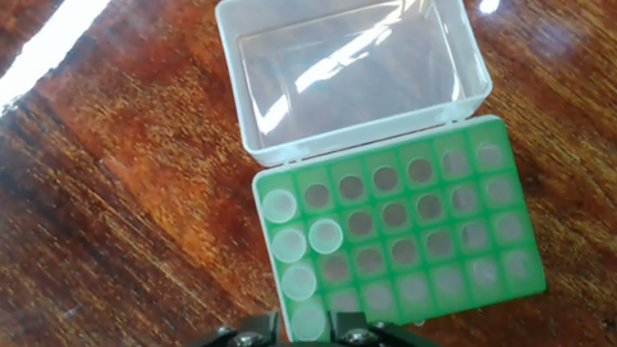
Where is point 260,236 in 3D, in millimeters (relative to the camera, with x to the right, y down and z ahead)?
(-34, 44, 410)

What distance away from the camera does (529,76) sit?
15.89 inches

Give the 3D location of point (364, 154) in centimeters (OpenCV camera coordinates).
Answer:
(2.6, -0.9, 27.4)

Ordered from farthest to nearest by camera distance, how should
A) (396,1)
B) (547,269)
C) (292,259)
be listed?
(547,269) > (396,1) > (292,259)

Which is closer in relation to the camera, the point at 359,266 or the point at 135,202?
the point at 359,266

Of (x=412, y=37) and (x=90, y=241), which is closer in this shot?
(x=412, y=37)

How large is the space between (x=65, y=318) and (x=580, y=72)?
400mm

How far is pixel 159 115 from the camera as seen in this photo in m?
0.412

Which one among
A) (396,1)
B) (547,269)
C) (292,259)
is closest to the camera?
(292,259)

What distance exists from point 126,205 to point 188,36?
0.421 feet

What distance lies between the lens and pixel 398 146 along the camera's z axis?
27.3 cm

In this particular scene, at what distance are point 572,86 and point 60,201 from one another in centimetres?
36.9

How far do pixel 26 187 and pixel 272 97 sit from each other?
0.638 ft

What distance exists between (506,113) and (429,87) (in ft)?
0.265

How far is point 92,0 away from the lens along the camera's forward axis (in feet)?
1.358

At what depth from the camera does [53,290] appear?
1.360 feet

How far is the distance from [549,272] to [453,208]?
0.171m

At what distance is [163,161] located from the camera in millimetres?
412

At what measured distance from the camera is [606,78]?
40.2cm

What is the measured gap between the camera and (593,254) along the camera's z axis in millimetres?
402

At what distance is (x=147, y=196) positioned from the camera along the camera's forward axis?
41.2 centimetres

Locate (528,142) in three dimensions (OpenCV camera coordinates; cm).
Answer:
(15.3, -2.1, 40.3)

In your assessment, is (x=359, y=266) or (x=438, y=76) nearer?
(x=359, y=266)
